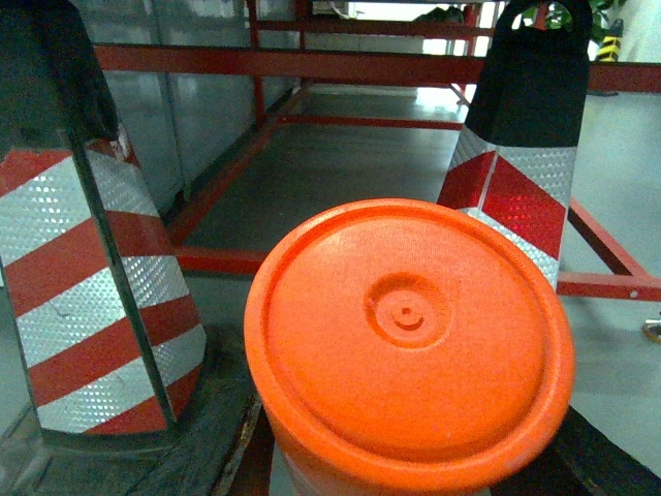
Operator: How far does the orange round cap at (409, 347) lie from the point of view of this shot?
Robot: Roughly 6.3 cm.
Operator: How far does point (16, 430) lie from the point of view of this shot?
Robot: Roughly 63.0 cm.
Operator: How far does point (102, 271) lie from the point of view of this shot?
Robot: Roughly 47.8 cm.
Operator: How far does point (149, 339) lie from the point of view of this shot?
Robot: Roughly 53.6 cm.
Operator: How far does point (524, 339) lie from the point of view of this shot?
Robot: Roughly 6.3 cm.
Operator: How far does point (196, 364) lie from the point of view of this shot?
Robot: Roughly 67.8 cm.
